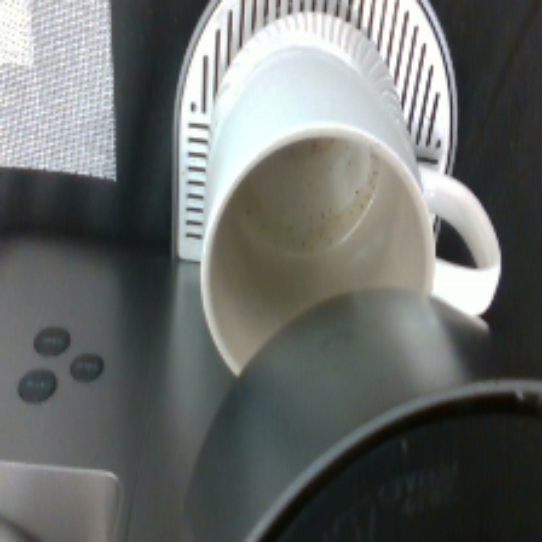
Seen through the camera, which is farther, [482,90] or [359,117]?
[482,90]

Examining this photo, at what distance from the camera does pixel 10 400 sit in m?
0.263

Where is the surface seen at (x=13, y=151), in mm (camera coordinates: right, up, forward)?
(-150, 45, 339)

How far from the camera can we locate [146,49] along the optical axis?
12.51 inches

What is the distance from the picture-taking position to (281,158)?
316mm

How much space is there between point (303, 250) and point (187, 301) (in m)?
0.066

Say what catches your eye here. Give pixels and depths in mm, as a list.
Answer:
- empty mug (315, 206): 323 mm

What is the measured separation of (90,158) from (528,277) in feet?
0.881

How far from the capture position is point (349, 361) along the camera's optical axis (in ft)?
0.429

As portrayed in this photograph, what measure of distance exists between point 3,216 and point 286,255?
168mm

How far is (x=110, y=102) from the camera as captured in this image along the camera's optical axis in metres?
0.328

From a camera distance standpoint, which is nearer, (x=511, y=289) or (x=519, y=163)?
(x=519, y=163)

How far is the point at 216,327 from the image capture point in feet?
0.820

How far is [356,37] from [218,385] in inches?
5.11

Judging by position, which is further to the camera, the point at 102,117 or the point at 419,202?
the point at 102,117

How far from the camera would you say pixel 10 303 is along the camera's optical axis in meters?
0.303

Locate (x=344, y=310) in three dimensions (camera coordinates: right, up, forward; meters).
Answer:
(0.016, -0.006, 0.145)

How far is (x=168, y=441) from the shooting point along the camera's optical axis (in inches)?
10.24
